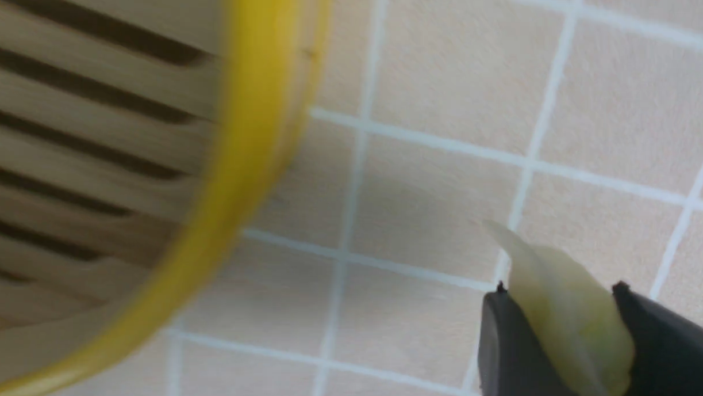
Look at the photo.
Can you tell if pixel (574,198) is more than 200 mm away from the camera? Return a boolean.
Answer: False
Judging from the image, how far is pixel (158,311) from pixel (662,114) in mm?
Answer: 142 mm
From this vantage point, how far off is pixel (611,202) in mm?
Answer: 158 mm
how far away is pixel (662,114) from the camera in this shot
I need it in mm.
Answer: 149 mm
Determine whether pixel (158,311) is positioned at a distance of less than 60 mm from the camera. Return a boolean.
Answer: False
